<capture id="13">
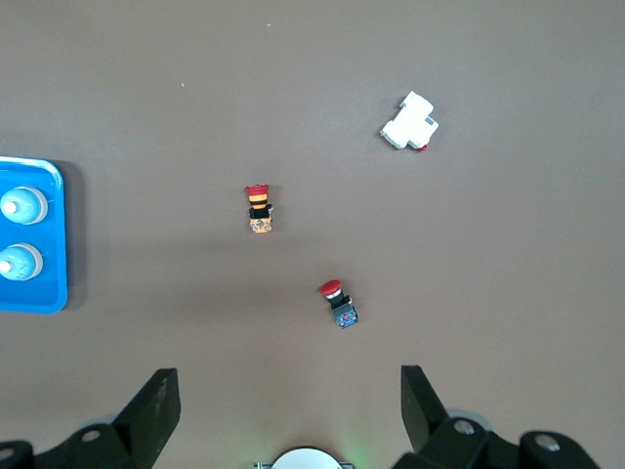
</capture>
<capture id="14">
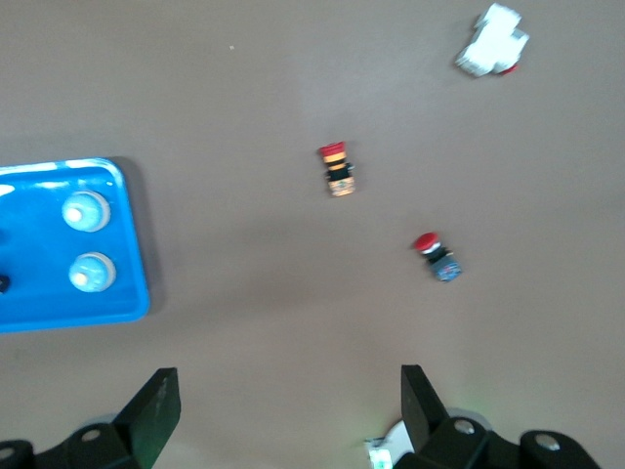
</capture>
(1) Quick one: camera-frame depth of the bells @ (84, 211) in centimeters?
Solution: 56.3 cm.
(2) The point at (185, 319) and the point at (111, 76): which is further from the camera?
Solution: The point at (185, 319).
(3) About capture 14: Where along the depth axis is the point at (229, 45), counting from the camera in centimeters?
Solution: 54.7 cm.
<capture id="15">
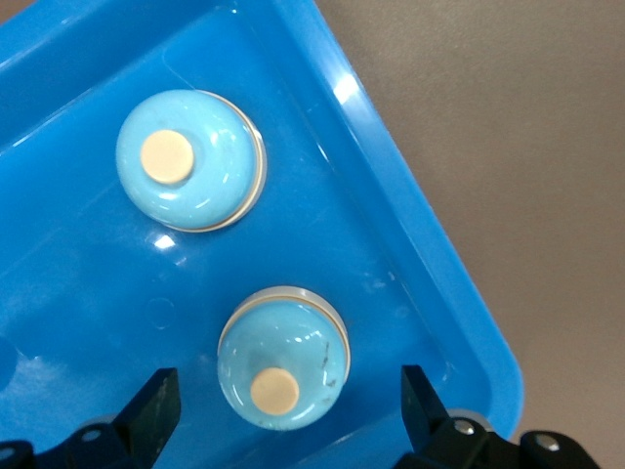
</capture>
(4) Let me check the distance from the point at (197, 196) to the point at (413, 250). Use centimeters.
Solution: 9.2 cm.
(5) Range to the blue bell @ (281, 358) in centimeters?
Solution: 15.8 cm.
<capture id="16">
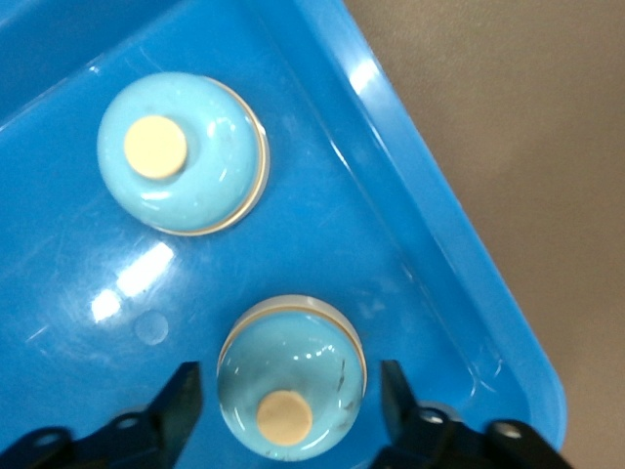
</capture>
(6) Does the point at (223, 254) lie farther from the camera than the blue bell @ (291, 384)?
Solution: Yes.
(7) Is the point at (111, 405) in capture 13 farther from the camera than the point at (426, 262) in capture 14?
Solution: Yes.
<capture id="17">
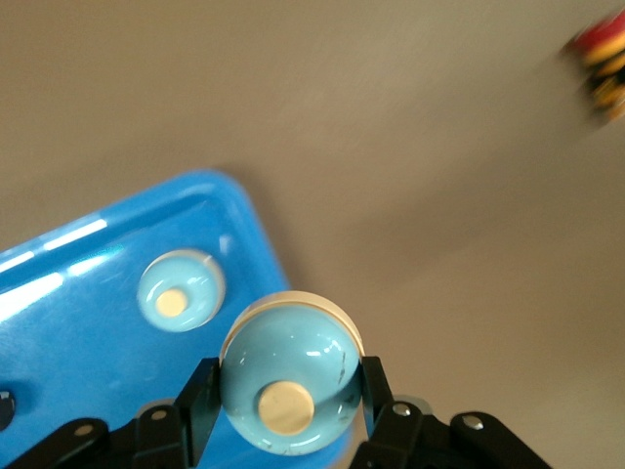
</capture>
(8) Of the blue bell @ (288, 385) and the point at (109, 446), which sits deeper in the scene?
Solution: The blue bell @ (288, 385).
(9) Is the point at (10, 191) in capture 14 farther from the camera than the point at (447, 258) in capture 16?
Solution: Yes.
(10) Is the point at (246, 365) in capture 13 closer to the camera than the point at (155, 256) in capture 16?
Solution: No.
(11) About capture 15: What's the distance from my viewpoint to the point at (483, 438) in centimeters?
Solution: 10.0 cm.
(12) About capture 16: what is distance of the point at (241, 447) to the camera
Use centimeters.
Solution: 17.8 cm.
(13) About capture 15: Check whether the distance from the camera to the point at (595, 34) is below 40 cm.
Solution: Yes.
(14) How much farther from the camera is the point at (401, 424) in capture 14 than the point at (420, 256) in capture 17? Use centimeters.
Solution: 34.5 cm.
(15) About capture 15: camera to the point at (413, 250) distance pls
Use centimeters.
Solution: 16.2 cm.
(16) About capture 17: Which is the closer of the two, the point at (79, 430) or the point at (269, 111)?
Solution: The point at (79, 430).
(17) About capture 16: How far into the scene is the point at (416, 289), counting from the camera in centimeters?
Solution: 17.0 cm.
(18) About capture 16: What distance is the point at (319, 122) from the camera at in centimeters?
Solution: 16.2 cm.
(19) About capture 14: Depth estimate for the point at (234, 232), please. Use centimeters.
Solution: 60.9 cm.
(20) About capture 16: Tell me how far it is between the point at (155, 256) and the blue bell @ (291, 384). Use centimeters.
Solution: 8.3 cm.
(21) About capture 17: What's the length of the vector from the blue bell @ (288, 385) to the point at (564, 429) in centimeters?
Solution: 37.0 cm.
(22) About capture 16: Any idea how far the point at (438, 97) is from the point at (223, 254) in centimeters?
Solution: 11.8 cm.
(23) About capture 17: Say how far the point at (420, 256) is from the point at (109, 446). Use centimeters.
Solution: 27.1 cm.
